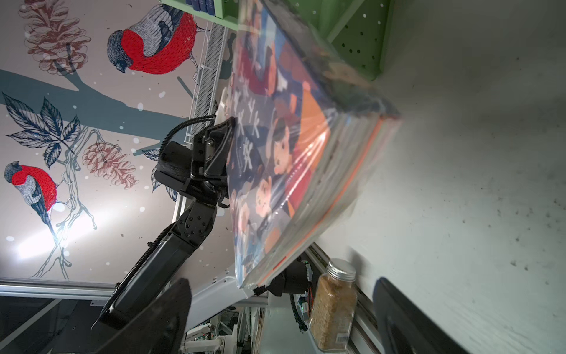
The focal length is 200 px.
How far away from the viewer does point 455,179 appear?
7.86 inches

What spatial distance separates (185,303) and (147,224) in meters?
0.710

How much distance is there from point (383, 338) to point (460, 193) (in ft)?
0.577

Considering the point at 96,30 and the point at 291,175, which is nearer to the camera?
the point at 291,175

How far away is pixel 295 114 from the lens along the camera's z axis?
86 millimetres

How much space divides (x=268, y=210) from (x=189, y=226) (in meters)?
0.284

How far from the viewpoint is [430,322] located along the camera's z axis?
67 mm

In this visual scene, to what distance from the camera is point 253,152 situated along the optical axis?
0.145 m

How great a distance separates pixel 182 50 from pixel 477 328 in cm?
85.9

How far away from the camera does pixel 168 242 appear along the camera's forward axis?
1.129 ft

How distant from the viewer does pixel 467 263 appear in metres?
0.178

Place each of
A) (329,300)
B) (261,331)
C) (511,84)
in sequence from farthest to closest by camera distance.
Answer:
(261,331) > (329,300) > (511,84)

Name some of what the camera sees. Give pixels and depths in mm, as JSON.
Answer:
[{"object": "book", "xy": [276, 153], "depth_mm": 107}]

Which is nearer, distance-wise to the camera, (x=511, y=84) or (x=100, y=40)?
(x=511, y=84)

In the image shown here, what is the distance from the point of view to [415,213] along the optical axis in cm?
23.5

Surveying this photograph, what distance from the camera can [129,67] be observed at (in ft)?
2.064

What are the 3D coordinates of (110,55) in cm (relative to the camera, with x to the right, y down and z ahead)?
(-53.3, -34.3, 61.6)

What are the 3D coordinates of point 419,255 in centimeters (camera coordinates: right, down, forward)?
(15.2, 8.5, 22.1)
